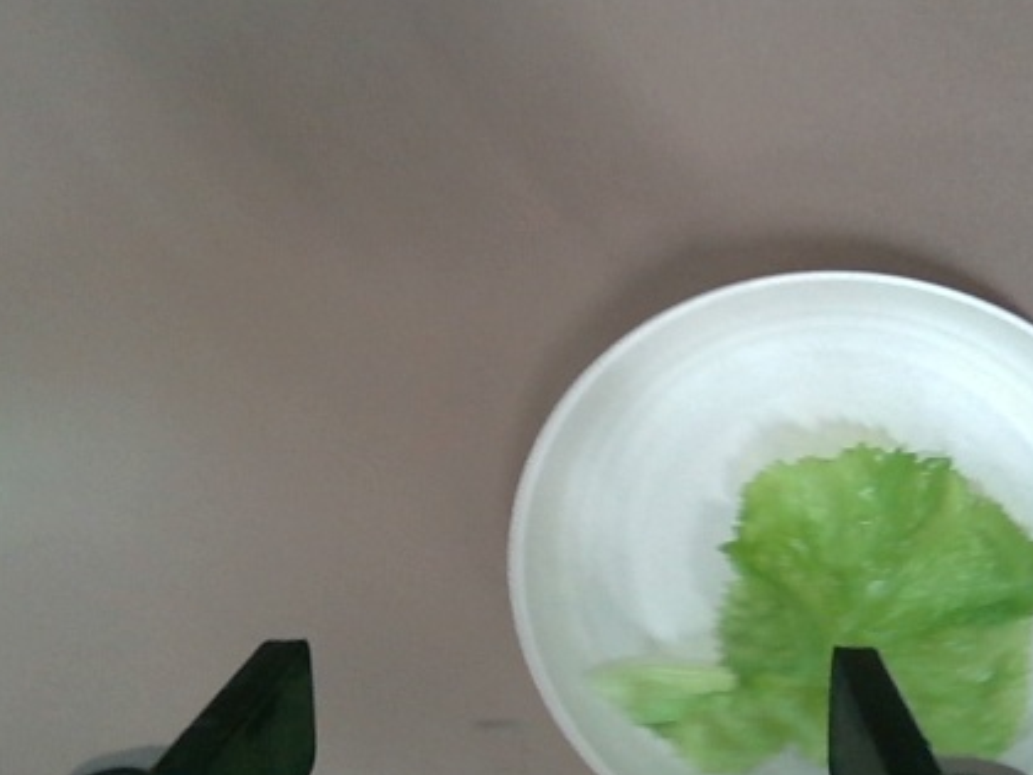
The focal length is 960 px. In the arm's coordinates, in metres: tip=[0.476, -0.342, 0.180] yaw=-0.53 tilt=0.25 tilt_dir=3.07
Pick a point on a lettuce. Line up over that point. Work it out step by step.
Lettuce: pixel (879, 569)
Going straight down, the gripper lands at: (716, 420)
Offset right in the image ≈ 0.057 m
Offset up in the image ≈ -0.044 m
Image right, in the arm's axes = (cos(yaw), sin(yaw)) = (cos(-0.53), sin(-0.53)) = (0.863, -0.506)
Image up, in the arm's axes = (-sin(yaw), cos(yaw)) = (0.506, 0.863)
Move = offset right * image right + offset up * image up = 0.057 * (0.863, -0.506) + (-0.044) * (0.506, 0.863) = (0.027, -0.067) m
Target = tip + move = (0.476, -0.342) + (0.027, -0.067) = (0.503, -0.409) m
Length of the move = sqrt(0.027^2 + (-0.067)^2) = 0.072 m
Lined up before moving (within 0.02 m)? 0.072 >= 0.02, so no
